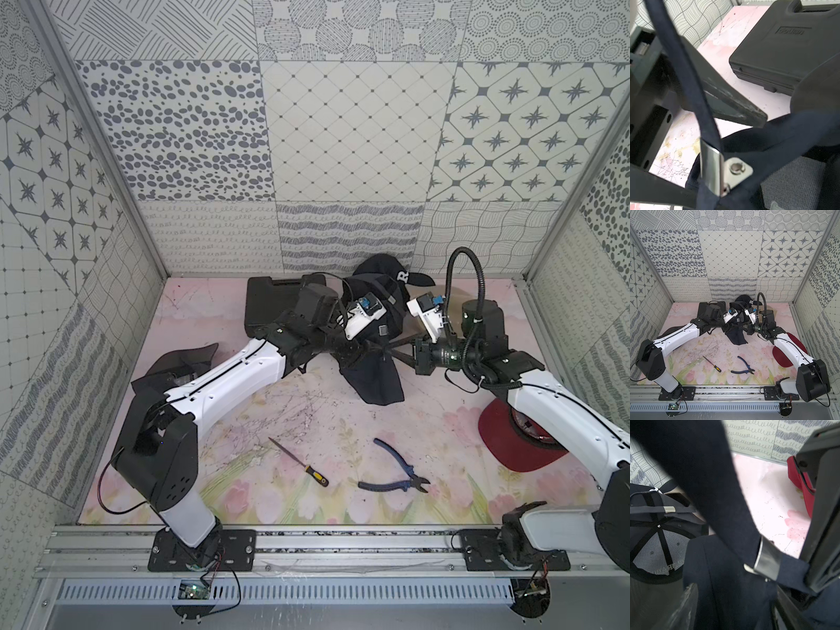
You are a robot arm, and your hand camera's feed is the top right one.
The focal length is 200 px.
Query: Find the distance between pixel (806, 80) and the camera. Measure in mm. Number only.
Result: 316
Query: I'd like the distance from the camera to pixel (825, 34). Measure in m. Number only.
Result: 0.380
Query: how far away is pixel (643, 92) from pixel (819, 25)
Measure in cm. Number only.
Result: 37.1
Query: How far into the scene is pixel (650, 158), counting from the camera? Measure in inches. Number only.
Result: 5.7
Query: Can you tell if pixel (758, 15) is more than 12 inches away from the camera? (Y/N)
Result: Y.
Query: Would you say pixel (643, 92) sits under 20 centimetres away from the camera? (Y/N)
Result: Y.
